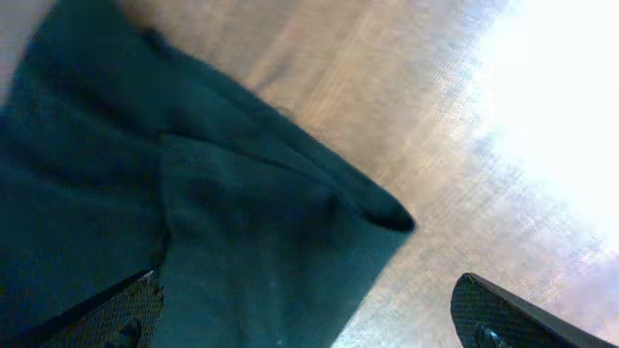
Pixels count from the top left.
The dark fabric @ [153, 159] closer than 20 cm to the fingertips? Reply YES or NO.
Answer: YES
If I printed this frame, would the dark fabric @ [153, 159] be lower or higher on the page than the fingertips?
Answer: higher
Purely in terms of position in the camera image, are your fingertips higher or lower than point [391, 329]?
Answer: higher
